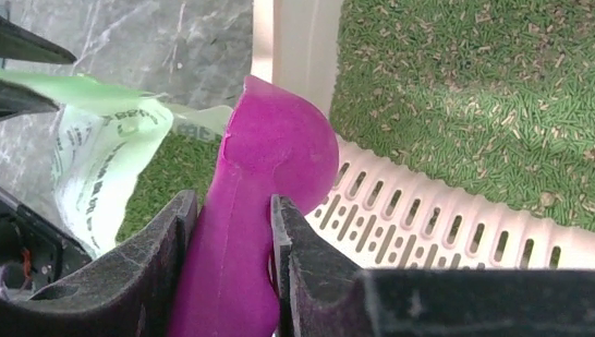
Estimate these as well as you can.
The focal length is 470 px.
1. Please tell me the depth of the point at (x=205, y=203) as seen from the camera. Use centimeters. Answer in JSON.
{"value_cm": 13.8}
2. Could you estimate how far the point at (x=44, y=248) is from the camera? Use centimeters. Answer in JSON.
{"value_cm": 60.9}
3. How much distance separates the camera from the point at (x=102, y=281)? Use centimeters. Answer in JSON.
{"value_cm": 7.8}
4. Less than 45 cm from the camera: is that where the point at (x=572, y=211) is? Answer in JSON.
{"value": true}
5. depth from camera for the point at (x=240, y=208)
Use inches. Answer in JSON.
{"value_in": 5.2}
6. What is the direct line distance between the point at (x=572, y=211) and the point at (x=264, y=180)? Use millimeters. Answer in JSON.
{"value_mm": 245}
